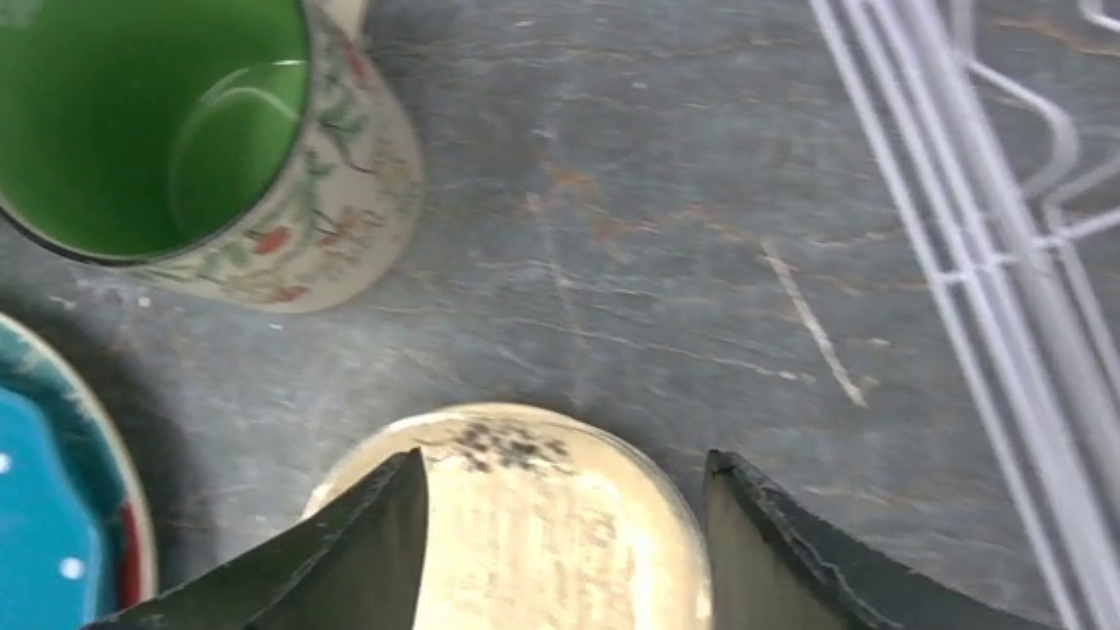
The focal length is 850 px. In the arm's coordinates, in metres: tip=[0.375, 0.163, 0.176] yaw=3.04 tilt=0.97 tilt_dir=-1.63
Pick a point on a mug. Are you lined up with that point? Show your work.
Mug: at (188, 137)
Where the gripper would land, going straight down: (598, 456)
Gap right in the picture ≈ -0.154 m
Gap up in the picture ≈ 0.119 m
Picture right, in the arm's axes = (cos(yaw), sin(yaw)) = (cos(3.04), sin(3.04)) = (-0.995, 0.101)
Picture up, in the arm's axes = (-sin(yaw), cos(yaw)) = (-0.101, -0.995)
Move = gap right × picture right + gap up × picture up = -0.154 × (-0.995, 0.101) + 0.119 × (-0.101, -0.995) = (0.141, -0.134) m
New position = tip + move = (0.375, 0.163) + (0.141, -0.134) = (0.516, 0.029) m
Length of the move = √(0.141² + (-0.134)²) = 0.195 m
Lined up (within 0.02 m)? 0.195 ≥ 0.02, so no
